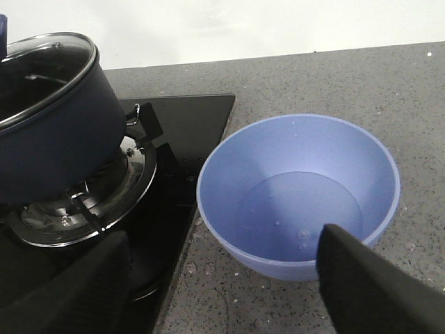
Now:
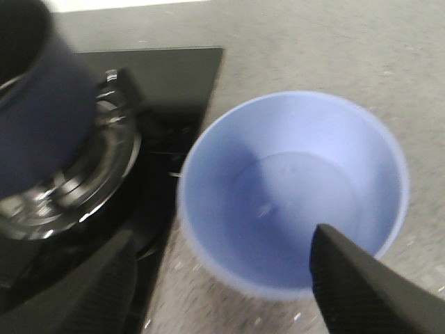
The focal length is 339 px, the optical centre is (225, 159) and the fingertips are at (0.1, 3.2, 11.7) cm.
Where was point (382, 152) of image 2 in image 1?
[379, 161]
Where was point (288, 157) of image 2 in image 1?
[294, 176]
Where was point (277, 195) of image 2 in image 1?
[285, 208]
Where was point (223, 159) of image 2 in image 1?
[234, 174]
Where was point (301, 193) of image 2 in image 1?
[307, 206]
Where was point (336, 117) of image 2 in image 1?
[336, 136]
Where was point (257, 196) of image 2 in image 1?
[266, 209]
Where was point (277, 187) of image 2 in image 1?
[284, 201]
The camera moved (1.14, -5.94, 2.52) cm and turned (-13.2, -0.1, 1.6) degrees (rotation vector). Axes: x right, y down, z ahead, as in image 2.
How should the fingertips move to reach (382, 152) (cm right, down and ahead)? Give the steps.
Match in image 1: (379, 161)
Lens distortion: small
Corrected for the turn = (379, 161) rotated by (13.2, 0.1, -1.6) degrees = (383, 77)
Shift in y = 77 - 152 = -75 px
Pixels from centre = 77 - 159 = -82 px
Depth = (focal length * move down - pixels from centre * move ahead) / shift = (339 * (-5.94) - (-82) * 2.52) / (-75) = (-2013.66 - (-206.64)) / (-75) = -1807.02 / (-75) = 24.1 cm
Right of the camera = (x - centre x) * depth / focal length = (382 - 225) * 24.1 / 339 = 11.2 cm
Down from the camera = (y - centre y) * depth / focal length = (152 - 159) * 24.1 / 339 = -0.5 cm
From the fingertips = (right, down, depth) - fingertips = (11.2, -0.5, 24.1) - (0.1, 3.2, 11.7) = (11.1, -3.7, 12.4) cm
Between the fingers? no
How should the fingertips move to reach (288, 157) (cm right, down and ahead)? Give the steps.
Match in image 1: (294, 176)
Lens distortion: small
Corrected for the turn = (294, 176) rotated by (13.2, 0.1, -1.6) degrees = (295, 95)
Shift in y = 95 - 157 = -62 px
Pixels from centre = 95 - 159 = -64 px
Depth = (focal length * move down - pixels from centre * move ahead) / shift = (339 * (-5.94) - (-64) * 2.52) / (-62) = (-2013.66 - (-161.28)) / (-62) = -1852.38 / (-62) = 29.9 cm
Right of the camera = (x - centre x) * depth / focal length = (288 - 225) * 29.9 / 339 = 5.6 cm
Down from the camera = (y - centre y) * depth / focal length = (157 - 159) * 29.9 / 339 = -0.2 cm
From the fingertips = (right, down, depth) - fingertips = (5.6, -0.2, 29.9) - (0.1, 3.2, 11.7) = (5.5, -3.4, 18.2) cm
Between the fingers? no
